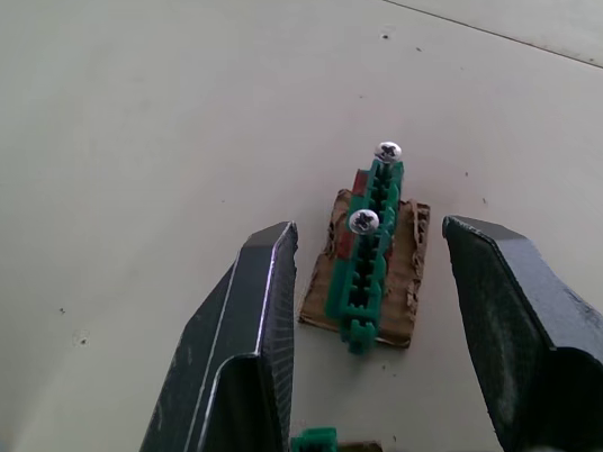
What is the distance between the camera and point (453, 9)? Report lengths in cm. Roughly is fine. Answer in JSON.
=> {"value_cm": 16}
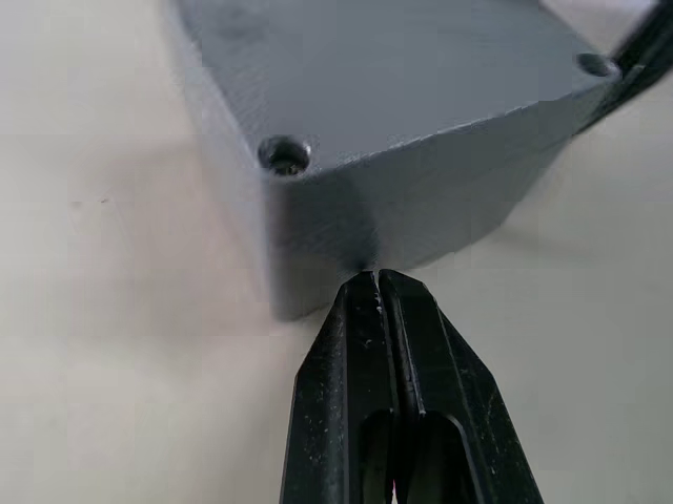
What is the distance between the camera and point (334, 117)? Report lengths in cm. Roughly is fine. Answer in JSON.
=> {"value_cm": 7}
